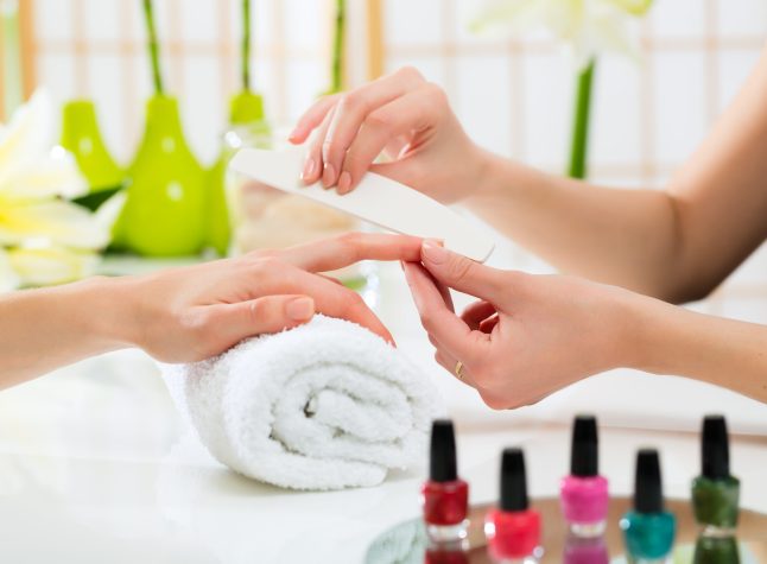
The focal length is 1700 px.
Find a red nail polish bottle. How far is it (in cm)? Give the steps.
Pixel: (444, 489)
Opposite edges: (442, 419), (447, 542)
Span in pixels = √((447 - 442)² + (542 - 419)²) = 123 px
Physical span ≈ 8.0 cm
Distance = focal length × physical span / span in pixels = 1700 × 8.0 / 123 = 110.6 cm
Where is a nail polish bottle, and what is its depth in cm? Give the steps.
Pixel: (584, 482)
Opposite edges: (583, 416), (585, 536)
Span in pixels = √((585 - 583)² + (536 - 416)²) = 120 px
Physical span ≈ 7.8 cm
Distance = focal length × physical span / span in pixels = 1700 × 7.8 / 120 = 110.5 cm
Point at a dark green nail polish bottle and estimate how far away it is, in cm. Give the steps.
Pixel: (715, 482)
Opposite edges: (714, 416), (717, 536)
Span in pixels = √((717 - 714)² + (536 - 416)²) = 120 px
Physical span ≈ 7.9 cm
Distance = focal length × physical span / span in pixels = 1700 × 7.9 / 120 = 111.9 cm
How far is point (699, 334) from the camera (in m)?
1.476
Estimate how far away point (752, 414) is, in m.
1.547
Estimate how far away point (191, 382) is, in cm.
141.9
